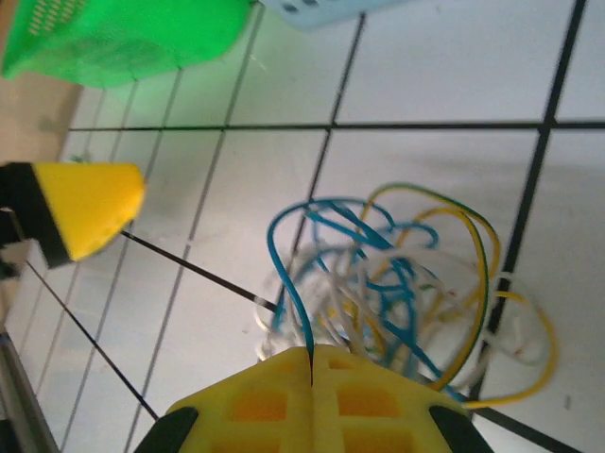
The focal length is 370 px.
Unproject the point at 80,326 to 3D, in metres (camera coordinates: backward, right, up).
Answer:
(-0.357, -0.214, -0.092)

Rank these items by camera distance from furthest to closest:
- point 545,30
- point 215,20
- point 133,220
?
1. point 133,220
2. point 215,20
3. point 545,30

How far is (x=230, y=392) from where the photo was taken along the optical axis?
0.069m

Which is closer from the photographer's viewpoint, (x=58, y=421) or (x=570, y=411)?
(x=570, y=411)

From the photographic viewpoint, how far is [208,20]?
0.252m

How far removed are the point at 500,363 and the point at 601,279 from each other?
4.0 centimetres

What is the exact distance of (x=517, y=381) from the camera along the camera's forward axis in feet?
0.388

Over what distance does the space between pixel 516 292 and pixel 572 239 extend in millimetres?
24

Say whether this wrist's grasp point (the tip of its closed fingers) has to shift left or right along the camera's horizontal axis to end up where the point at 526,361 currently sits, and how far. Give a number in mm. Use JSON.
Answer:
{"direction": "right", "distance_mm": 69}

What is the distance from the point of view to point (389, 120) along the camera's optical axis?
0.174 meters

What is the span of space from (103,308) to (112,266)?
38 millimetres

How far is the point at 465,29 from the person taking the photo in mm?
158

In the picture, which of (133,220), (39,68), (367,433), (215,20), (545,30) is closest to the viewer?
(367,433)

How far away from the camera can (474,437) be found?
0.055 m

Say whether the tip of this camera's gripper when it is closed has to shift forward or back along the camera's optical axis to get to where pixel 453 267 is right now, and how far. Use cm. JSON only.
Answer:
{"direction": "forward", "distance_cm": 4.7}

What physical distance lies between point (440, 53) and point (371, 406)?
153 millimetres

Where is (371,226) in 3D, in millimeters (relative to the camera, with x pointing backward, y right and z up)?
(-167, 31, 2)

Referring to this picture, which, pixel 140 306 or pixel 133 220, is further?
pixel 133 220

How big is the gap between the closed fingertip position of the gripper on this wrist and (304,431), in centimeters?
3.6

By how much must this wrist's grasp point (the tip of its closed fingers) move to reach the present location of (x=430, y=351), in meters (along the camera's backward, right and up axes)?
(-0.045, 0.046, -0.011)

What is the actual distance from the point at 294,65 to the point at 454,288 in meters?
0.165

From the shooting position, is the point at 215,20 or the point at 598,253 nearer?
the point at 598,253

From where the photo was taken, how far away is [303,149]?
207mm

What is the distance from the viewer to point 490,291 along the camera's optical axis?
129 mm

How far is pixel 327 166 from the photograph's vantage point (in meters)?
0.193

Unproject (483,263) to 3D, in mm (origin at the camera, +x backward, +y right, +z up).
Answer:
(-131, 64, -12)

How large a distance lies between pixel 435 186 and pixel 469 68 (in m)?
0.051
